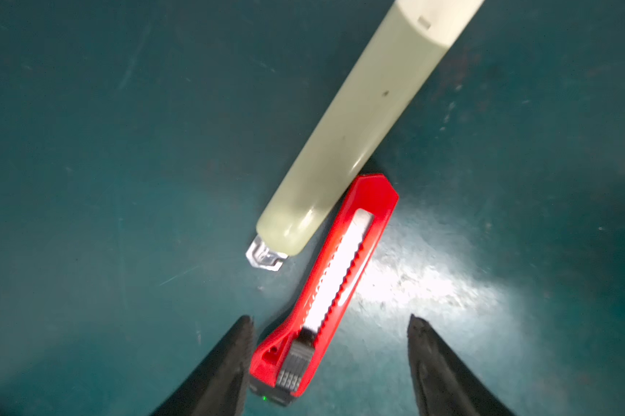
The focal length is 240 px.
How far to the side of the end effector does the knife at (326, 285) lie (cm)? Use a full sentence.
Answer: Measured sideways from the fingers, the position of the knife at (326, 285) is 0.3 cm left.
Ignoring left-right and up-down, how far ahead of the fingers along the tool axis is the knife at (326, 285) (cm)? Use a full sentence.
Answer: The axial distance from the jaws to the knife at (326, 285) is 3.5 cm.
